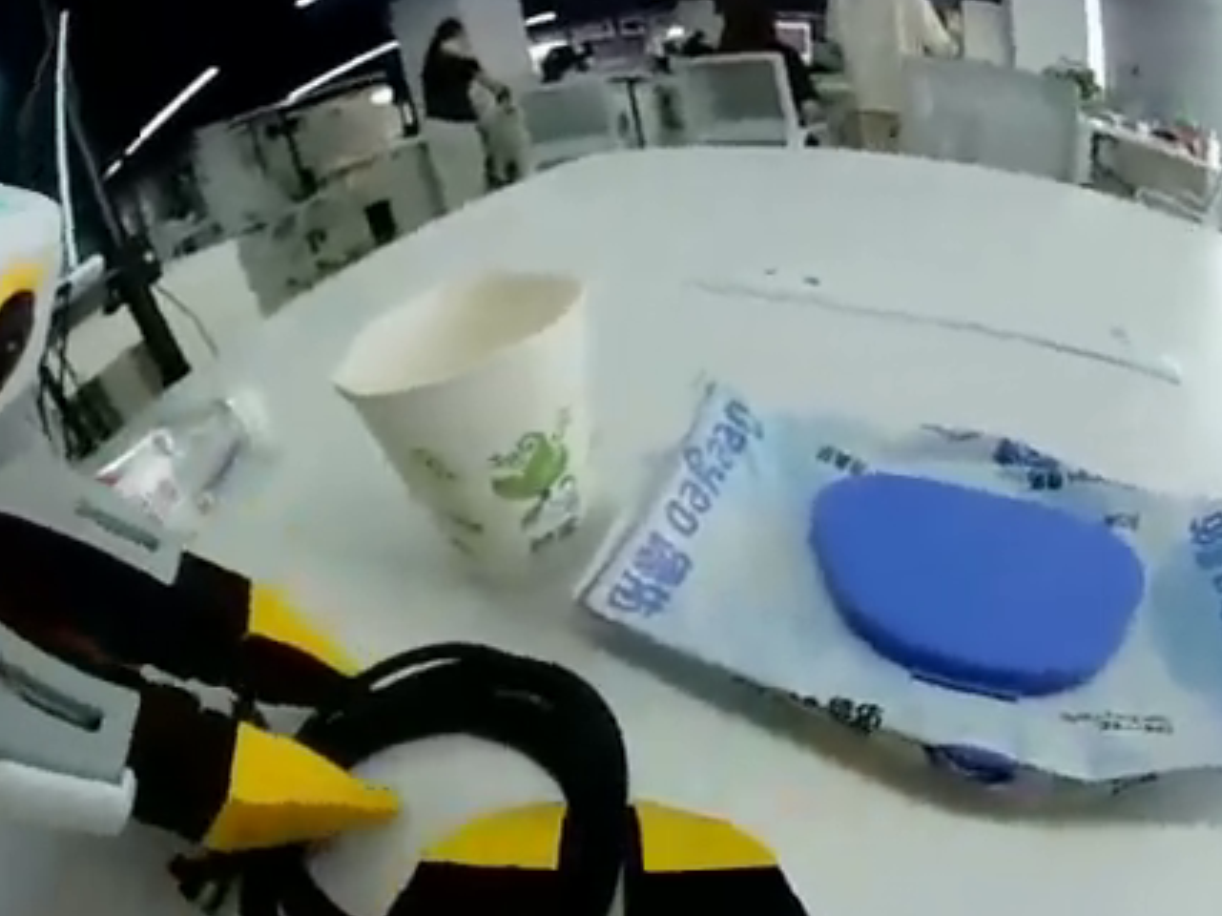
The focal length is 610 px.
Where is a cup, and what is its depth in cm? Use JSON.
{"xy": [467, 379], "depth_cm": 13.5}
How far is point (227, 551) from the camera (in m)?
0.242
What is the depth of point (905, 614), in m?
0.139
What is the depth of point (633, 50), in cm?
256.5
